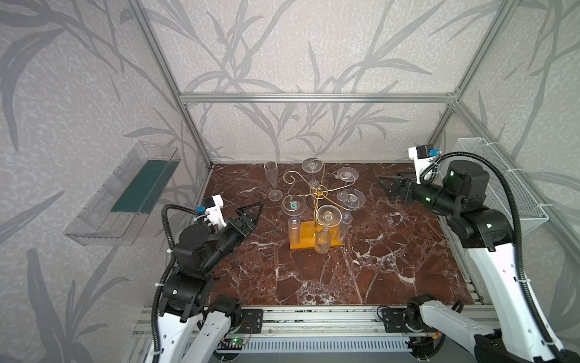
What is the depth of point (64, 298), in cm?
53.1
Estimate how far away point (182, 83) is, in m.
0.925
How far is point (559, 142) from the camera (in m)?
0.602
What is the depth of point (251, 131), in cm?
112.6
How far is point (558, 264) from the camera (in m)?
0.603
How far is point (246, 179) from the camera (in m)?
1.169
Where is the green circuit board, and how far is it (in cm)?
(235, 341), 71.5 cm
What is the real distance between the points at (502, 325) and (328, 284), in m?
0.521
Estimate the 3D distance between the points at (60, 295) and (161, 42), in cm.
82.8
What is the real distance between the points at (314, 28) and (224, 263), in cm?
94.0
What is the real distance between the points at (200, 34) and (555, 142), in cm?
115.9
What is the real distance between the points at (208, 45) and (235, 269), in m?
0.855
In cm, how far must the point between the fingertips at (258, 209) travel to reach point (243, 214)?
9.3
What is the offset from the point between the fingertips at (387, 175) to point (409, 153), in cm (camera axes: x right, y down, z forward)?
2.2, -5.3, -8.8
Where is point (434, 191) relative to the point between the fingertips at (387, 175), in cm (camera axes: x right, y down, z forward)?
6.4, 4.0, -12.4
